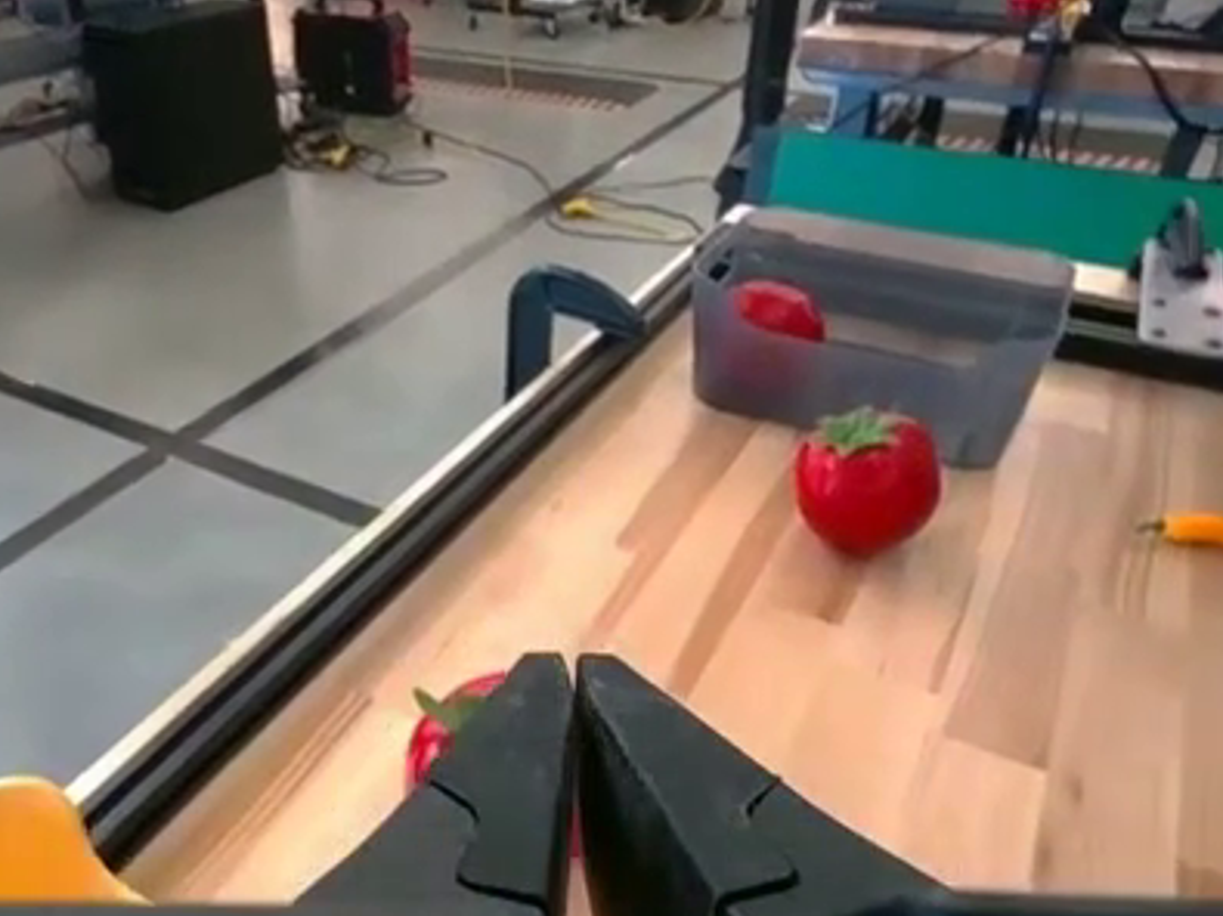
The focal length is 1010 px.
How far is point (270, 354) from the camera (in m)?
2.651
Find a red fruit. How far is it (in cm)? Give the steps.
Position in the image: (868, 465)
Endpoints: (868, 410), (868, 555)
Span in the image = 555 - 410 = 145 px
Real span ≈ 6.9 cm
Distance = focal length · real span / span in the image = 1010 · 6.9 / 145 = 48.1 cm
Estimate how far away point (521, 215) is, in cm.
345.5
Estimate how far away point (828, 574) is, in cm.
47.8
